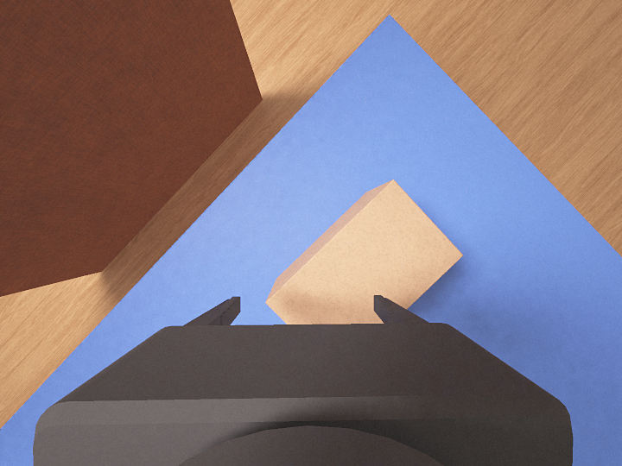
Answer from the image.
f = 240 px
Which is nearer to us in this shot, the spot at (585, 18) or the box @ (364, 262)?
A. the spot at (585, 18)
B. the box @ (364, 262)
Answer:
B
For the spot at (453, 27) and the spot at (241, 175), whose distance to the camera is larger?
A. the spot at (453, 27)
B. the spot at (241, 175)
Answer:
A
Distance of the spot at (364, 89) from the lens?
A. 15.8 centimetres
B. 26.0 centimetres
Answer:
B
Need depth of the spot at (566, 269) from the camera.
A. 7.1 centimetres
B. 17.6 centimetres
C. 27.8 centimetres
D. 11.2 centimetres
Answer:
C
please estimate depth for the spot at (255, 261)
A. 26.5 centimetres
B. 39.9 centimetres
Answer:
A
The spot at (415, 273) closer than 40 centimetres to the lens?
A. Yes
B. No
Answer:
A
